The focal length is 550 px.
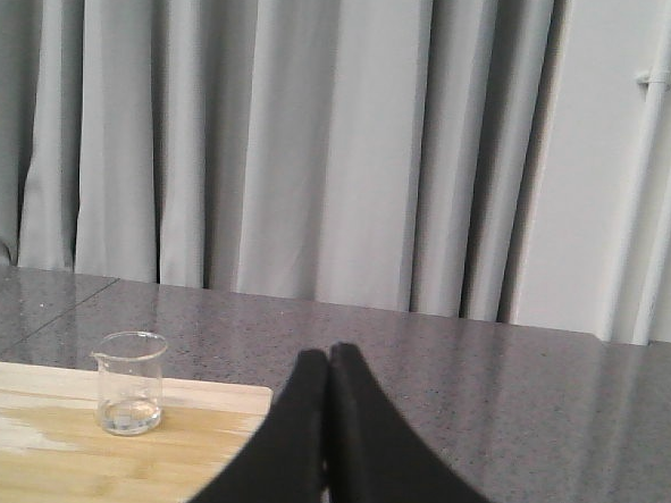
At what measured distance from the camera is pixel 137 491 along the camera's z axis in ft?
1.139

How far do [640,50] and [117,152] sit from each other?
2.266 feet

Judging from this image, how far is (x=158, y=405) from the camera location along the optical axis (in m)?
0.417

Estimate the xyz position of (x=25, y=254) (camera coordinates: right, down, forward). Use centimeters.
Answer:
(-44.8, 0.5, 81.0)

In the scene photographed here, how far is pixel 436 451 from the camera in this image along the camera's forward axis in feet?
1.498

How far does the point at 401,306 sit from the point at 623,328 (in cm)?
30.0

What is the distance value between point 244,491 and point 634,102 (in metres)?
0.786

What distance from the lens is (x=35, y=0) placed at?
29.73 inches

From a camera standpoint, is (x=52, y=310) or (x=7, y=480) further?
(x=52, y=310)

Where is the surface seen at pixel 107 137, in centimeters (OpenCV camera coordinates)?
(-30.5, -15.2, 74.3)

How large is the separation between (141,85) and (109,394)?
483 millimetres

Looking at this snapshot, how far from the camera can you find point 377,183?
75.7cm

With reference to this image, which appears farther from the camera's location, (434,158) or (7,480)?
(434,158)

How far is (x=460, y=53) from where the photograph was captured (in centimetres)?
71.9

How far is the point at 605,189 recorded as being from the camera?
737 mm

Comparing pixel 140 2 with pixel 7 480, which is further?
pixel 140 2

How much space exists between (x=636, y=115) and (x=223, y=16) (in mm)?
554

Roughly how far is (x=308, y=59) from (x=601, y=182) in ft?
1.376

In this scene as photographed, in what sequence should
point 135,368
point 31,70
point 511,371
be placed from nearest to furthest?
point 135,368, point 511,371, point 31,70

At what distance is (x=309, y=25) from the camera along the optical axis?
0.725m

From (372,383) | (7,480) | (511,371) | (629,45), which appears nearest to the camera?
(372,383)

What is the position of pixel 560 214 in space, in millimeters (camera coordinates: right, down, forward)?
(302, -51, 750)

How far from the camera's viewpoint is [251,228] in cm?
77.1
